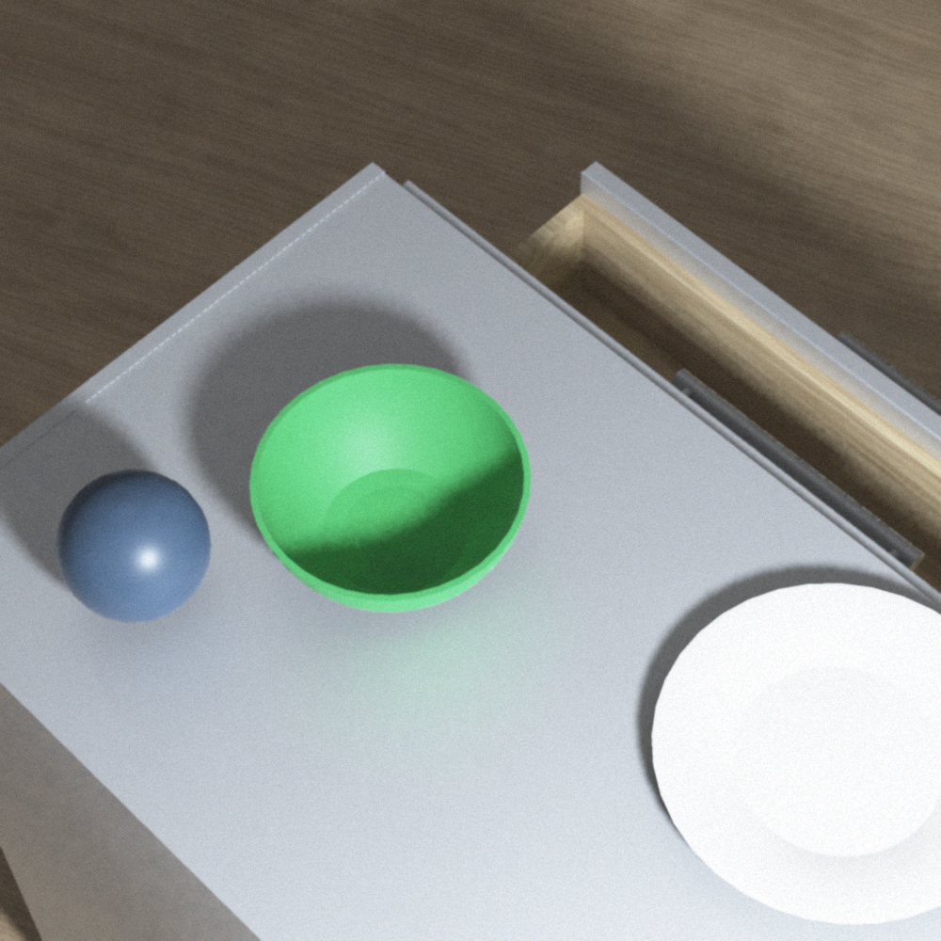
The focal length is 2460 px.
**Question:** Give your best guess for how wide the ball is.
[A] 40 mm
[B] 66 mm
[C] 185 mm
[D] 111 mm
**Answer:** B

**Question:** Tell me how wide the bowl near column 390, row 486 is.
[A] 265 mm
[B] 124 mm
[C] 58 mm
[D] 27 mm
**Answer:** B

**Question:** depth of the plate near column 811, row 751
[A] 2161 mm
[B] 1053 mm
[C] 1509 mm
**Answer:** B

